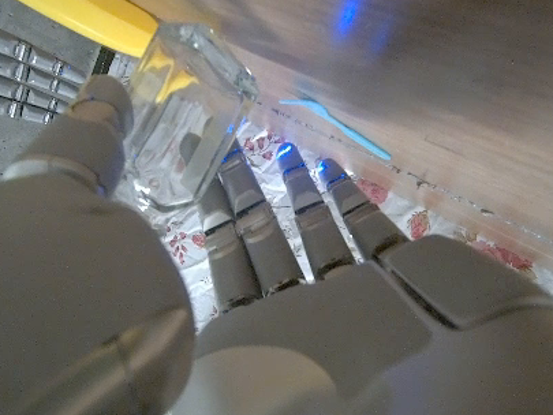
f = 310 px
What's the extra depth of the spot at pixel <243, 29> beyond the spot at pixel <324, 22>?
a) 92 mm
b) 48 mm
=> b)
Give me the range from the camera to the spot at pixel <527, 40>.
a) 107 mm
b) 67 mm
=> b)
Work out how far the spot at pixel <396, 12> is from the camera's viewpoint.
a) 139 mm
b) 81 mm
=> b)
